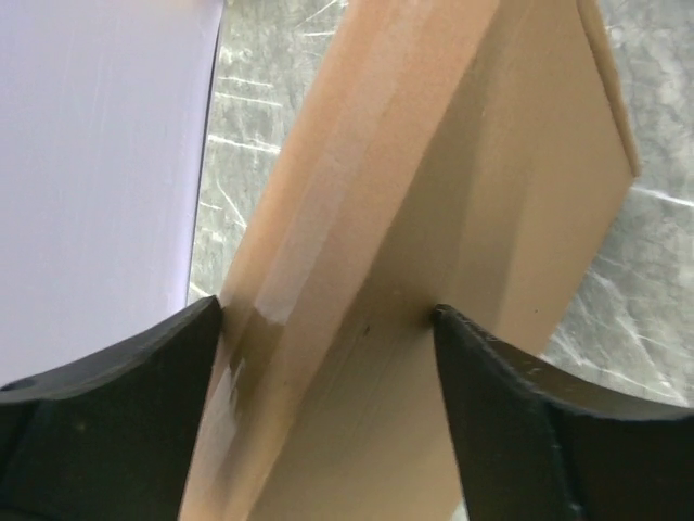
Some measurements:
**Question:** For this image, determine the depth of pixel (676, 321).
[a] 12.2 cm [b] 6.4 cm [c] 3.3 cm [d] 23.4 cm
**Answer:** [d] 23.4 cm

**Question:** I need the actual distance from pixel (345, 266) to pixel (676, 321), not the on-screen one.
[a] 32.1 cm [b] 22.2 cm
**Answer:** [b] 22.2 cm

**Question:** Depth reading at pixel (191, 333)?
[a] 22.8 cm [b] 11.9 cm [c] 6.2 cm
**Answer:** [b] 11.9 cm

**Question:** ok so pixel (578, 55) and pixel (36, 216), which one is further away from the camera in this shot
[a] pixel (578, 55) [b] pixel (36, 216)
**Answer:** [b] pixel (36, 216)

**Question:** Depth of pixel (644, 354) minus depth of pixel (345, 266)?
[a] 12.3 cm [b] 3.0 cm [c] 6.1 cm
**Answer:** [a] 12.3 cm

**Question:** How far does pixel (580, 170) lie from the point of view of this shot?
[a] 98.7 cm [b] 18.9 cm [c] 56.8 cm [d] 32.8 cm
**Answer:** [b] 18.9 cm

